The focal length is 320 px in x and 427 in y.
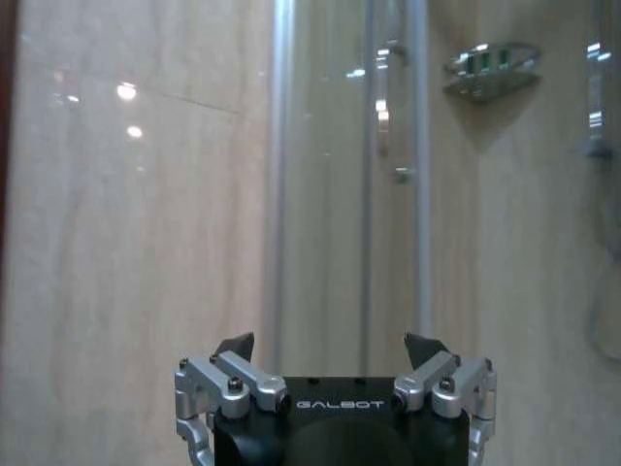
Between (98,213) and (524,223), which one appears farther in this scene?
(524,223)

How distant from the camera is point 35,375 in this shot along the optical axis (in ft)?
2.016

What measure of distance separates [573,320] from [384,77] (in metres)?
0.901

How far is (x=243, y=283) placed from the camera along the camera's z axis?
795 millimetres

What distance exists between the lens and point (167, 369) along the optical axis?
2.336 feet

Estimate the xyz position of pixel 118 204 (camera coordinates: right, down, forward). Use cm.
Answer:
(-42.6, -5.4, 68.3)

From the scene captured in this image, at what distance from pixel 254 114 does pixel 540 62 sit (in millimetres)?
962

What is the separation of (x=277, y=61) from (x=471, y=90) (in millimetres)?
766

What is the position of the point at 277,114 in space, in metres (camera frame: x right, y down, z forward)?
(-0.097, -0.240, 0.825)

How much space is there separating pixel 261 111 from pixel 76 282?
507mm

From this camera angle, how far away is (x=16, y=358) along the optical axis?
23.75 inches

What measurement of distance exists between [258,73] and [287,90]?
0.086 meters

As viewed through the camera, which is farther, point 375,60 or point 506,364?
point 506,364

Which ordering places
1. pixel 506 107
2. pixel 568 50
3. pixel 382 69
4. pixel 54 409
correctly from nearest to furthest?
pixel 382 69
pixel 54 409
pixel 568 50
pixel 506 107

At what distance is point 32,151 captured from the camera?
2.048 ft

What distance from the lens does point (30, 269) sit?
61.6 cm

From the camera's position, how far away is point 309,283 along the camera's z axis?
2.830 feet

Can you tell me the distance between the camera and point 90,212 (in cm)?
66.1

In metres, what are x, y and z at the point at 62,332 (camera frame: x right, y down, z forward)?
(-0.510, 0.143, 0.633)

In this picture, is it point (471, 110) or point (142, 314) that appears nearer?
point (142, 314)

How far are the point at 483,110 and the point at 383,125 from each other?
38.50 inches

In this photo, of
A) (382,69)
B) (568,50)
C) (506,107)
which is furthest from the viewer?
(506,107)

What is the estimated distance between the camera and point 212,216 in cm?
76.9
